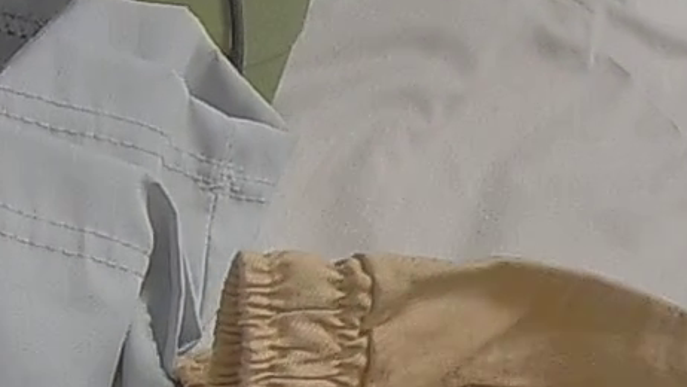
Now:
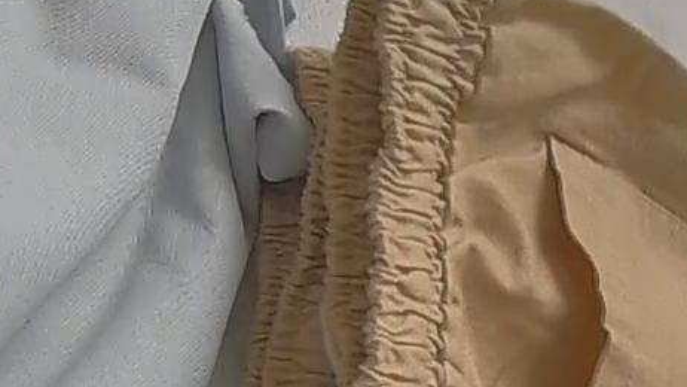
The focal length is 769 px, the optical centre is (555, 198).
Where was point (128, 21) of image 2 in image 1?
[36, 383]
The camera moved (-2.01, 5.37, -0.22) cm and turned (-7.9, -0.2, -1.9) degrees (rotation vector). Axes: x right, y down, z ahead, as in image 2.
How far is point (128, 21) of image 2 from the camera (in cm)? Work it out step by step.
In image 1: (36, 383)
Lens distortion: too large to triangulate
Estimated depth ~ 15.1 cm
